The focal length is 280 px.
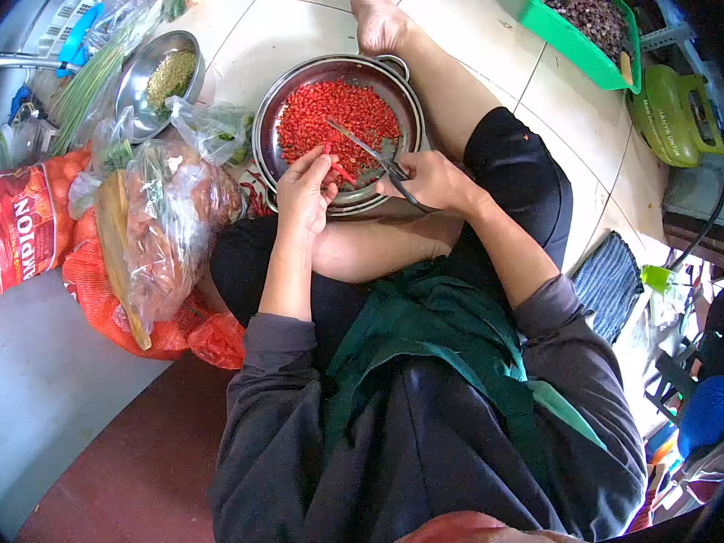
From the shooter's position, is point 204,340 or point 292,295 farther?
point 204,340

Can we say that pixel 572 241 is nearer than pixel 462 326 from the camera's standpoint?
No

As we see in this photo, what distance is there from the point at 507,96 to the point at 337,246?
0.43 m

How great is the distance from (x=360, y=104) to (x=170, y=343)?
0.59m

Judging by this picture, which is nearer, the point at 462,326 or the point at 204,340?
the point at 462,326

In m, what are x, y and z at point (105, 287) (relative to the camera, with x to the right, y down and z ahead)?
(-0.540, 0.029, 0.400)

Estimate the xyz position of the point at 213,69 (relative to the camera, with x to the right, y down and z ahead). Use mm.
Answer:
(-296, -423, 397)

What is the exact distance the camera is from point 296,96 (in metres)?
0.41

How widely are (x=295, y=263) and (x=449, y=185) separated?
8.23 inches

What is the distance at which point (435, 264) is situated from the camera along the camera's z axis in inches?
16.82

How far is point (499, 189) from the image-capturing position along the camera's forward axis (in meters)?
0.32

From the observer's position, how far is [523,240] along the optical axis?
28.4 centimetres

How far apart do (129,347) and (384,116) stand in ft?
2.17

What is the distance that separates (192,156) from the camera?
0.37 m

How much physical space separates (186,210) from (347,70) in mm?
353

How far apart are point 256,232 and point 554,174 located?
48.6cm

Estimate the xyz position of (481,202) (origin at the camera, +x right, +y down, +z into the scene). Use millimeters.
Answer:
(142, -82, 302)

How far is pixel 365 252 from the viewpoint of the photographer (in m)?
0.41

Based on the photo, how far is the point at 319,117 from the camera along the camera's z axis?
416mm

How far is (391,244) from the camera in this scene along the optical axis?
0.42 metres

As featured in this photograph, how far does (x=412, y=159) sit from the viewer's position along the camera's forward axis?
12.81 inches
